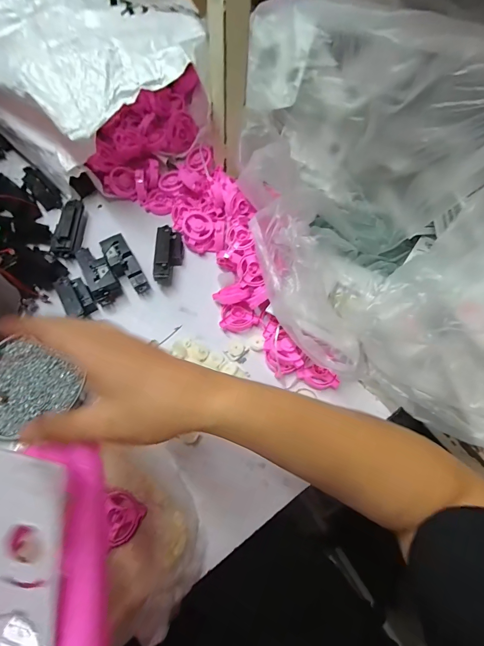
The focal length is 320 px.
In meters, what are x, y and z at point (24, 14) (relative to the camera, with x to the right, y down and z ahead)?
(-0.331, -0.471, 0.489)

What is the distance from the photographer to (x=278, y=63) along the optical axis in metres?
0.49

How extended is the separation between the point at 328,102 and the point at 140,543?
62.3cm

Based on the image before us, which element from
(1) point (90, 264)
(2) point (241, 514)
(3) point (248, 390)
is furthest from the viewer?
(1) point (90, 264)

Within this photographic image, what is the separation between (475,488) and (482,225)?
0.30m

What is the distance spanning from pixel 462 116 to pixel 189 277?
0.40m

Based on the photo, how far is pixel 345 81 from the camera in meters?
0.46

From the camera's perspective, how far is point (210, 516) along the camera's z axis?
36.6cm

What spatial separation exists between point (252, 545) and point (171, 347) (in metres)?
0.27

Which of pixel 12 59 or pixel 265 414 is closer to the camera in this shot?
pixel 265 414

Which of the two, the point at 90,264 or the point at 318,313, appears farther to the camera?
the point at 90,264

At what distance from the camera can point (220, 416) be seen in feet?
0.71

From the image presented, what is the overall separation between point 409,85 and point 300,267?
0.26 meters

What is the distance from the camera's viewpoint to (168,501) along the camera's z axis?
334mm

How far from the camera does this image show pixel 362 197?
521 mm

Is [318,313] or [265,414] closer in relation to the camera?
[265,414]

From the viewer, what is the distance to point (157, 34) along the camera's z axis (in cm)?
46.0

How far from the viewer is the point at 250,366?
44.3 centimetres

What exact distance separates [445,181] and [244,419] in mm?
418

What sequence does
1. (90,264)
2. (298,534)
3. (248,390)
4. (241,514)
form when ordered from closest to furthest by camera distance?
(248,390) → (241,514) → (298,534) → (90,264)

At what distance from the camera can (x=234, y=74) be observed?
1.373 ft

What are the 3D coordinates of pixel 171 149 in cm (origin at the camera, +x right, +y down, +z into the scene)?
(-12.5, -30.6, 56.6)

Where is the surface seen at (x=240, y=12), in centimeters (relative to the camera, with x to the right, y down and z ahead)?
(-0.1, -35.2, 36.4)
